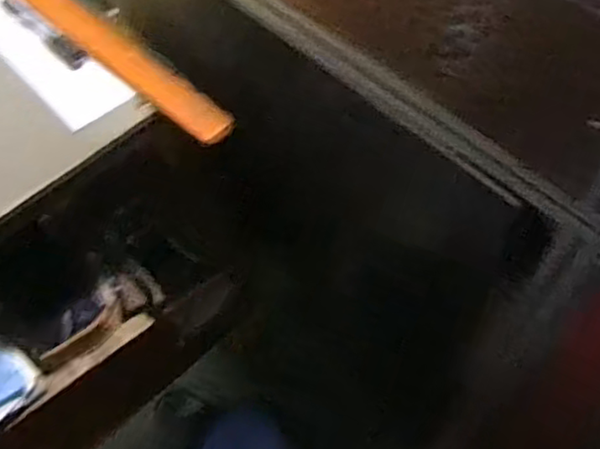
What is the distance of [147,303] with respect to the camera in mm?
725

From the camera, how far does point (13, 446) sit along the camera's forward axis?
85.7 centimetres

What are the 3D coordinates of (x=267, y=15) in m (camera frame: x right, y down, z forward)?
(-0.028, -0.176, 0.548)

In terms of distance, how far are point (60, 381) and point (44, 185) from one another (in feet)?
0.85

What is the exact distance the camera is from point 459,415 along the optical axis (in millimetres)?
1026

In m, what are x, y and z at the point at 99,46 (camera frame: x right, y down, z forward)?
(-0.187, -0.167, 0.611)

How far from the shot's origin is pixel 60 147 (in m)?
0.55

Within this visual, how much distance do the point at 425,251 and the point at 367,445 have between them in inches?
12.30

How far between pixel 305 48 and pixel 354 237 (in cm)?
49.6

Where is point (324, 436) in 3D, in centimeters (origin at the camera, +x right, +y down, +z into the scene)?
(3.7, 32.7, 106.9)

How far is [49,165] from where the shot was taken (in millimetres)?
547

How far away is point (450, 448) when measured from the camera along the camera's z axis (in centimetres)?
102.6

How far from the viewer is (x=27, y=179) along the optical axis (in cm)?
54.3

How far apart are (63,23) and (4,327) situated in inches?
12.45

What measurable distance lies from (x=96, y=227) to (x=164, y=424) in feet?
1.72

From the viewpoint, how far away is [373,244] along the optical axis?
3.311ft

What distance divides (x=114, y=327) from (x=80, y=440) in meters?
0.27

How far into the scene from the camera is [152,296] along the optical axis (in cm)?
71.6
